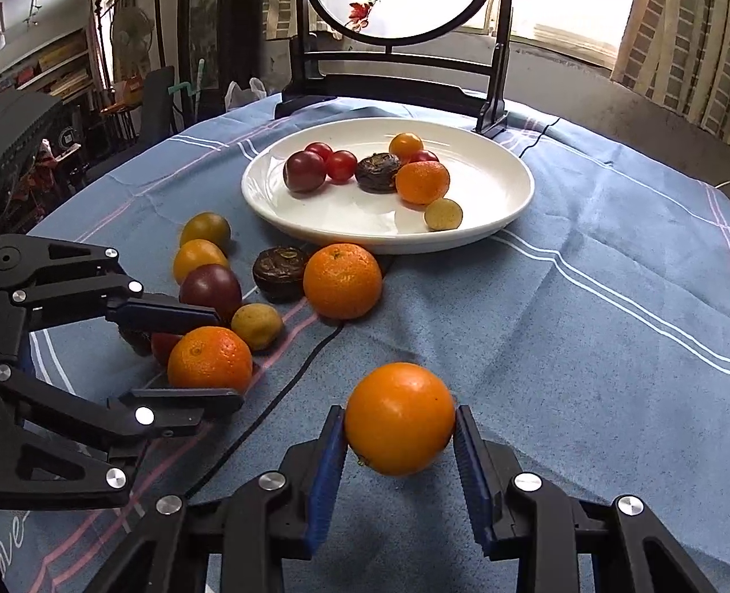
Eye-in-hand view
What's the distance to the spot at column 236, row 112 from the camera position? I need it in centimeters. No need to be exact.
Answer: 56cm
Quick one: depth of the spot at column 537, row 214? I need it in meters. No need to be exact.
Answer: 0.29m
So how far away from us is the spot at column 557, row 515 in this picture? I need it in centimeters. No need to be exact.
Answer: 6cm
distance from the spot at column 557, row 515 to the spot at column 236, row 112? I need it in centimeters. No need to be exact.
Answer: 69cm
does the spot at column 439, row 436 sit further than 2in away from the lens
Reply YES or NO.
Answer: YES
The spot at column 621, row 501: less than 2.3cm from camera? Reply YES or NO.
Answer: NO
